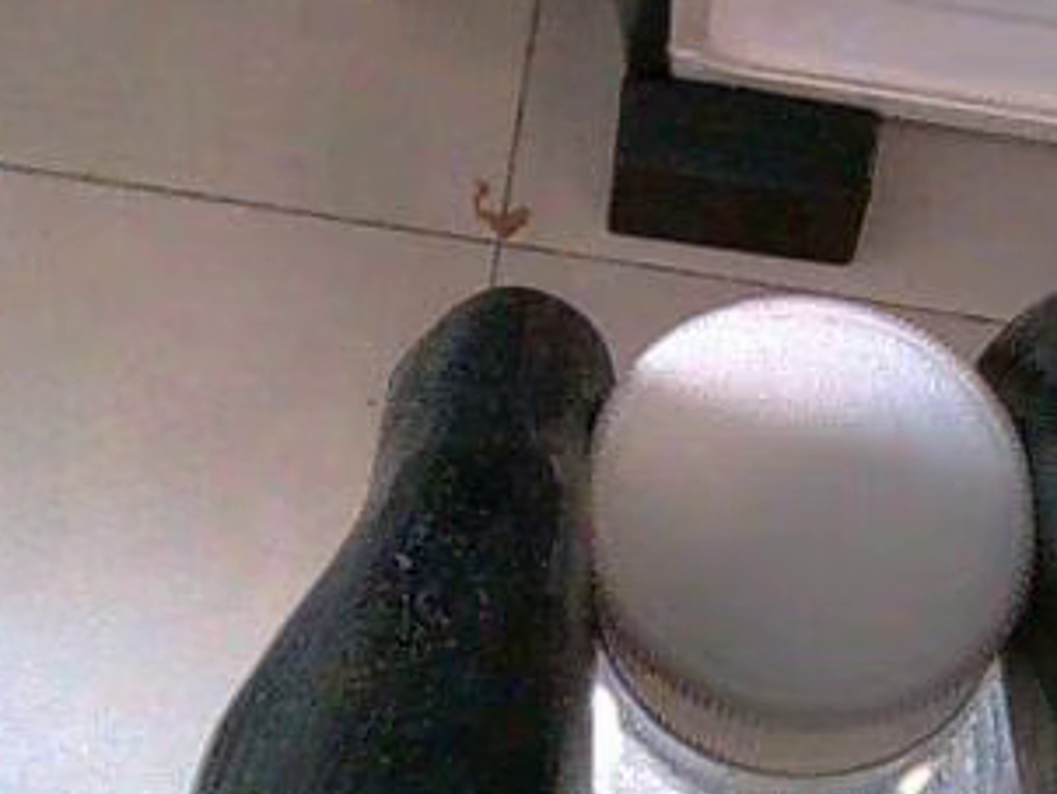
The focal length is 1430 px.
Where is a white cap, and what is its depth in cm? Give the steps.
Location: (810, 498)
Opposite edges: (812, 299), (812, 771)
Apparent size = 771 - 299 = 472 px
True size: about 2.9 cm
Depth = focal length * true size / apparent size = 1430 * 2.9 / 472 = 8.8 cm
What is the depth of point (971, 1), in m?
0.56
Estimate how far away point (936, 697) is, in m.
0.08
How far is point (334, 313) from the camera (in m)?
0.66
